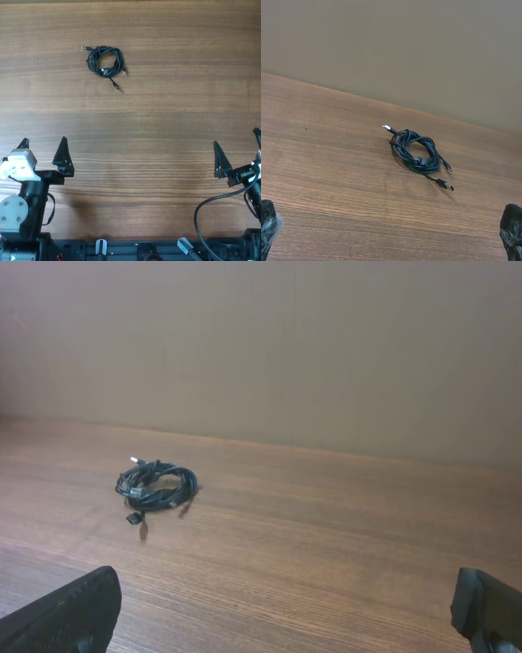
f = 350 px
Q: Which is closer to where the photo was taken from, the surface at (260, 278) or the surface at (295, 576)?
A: The surface at (295, 576)
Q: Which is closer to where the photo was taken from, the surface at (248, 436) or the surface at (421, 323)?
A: The surface at (421, 323)
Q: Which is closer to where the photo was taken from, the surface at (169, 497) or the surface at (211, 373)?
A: The surface at (169, 497)
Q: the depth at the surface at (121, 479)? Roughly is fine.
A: Approximately 53 cm
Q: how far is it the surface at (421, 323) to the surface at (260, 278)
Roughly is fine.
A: Approximately 27 cm
